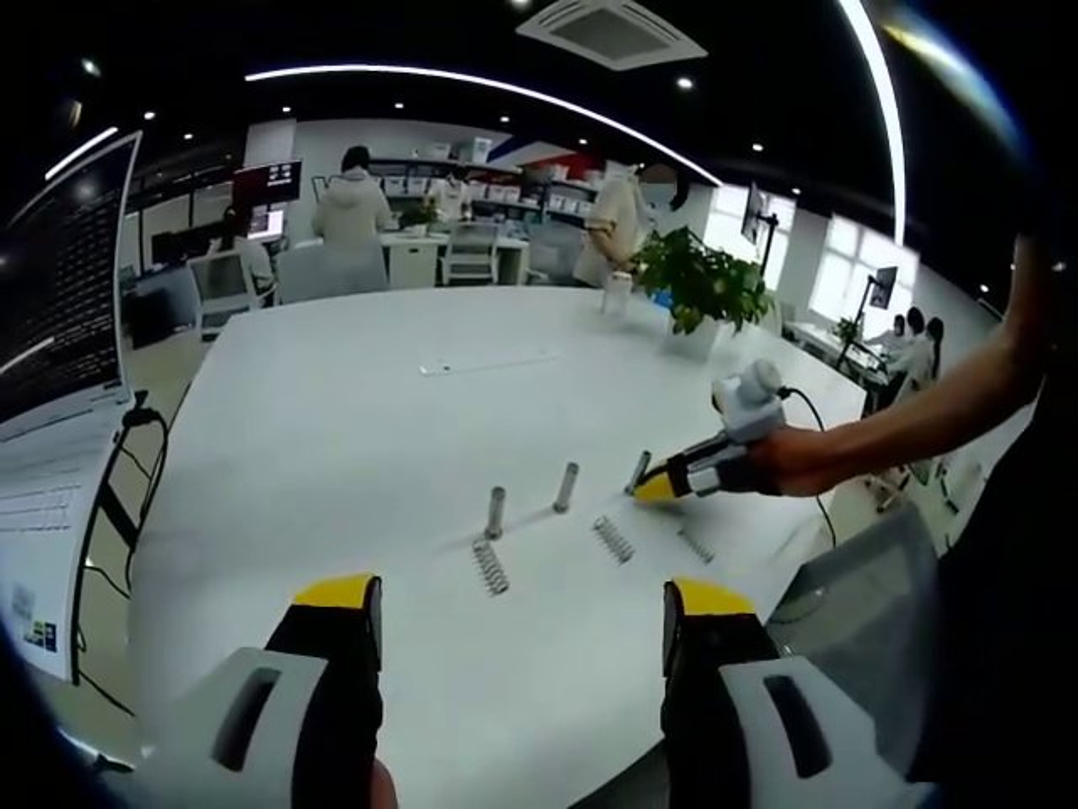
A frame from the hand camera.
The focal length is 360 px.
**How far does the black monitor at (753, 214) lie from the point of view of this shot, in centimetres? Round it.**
approximately 157cm

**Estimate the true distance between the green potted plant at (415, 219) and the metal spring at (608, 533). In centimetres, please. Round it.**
approximately 361cm

